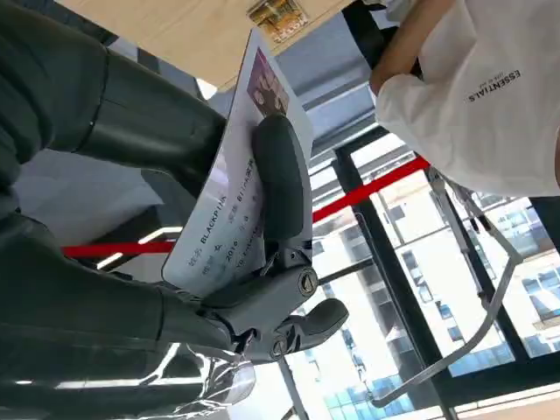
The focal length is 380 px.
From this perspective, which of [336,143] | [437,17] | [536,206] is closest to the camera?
[437,17]

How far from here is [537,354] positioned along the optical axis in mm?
2670

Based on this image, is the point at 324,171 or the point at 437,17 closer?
the point at 437,17

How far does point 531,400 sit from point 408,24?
3.09m

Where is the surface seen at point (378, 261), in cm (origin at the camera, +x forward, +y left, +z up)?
(322.9, -84.2, -43.8)

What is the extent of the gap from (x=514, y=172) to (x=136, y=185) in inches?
94.20

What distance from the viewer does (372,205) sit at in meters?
3.32

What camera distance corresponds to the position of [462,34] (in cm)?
69.5

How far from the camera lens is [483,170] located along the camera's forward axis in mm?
736

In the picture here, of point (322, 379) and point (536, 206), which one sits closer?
point (536, 206)

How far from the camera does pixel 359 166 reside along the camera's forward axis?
3602 mm

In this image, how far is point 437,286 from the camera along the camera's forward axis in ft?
10.06

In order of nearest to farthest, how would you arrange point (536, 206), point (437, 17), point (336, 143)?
point (437, 17) < point (536, 206) < point (336, 143)

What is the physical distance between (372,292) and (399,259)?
0.38 metres

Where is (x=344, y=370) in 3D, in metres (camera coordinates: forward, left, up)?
(3.358, -0.575, -1.436)

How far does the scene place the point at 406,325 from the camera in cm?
307.1

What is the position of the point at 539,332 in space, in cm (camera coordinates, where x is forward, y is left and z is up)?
(269.7, -187.8, -88.5)

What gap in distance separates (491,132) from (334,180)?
290.2 cm

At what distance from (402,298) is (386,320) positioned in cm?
27.7

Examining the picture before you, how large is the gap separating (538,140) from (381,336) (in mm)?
2871

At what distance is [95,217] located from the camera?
9.354ft

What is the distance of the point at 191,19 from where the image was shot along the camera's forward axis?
0.44 meters

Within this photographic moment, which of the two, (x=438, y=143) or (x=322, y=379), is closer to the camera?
(x=438, y=143)
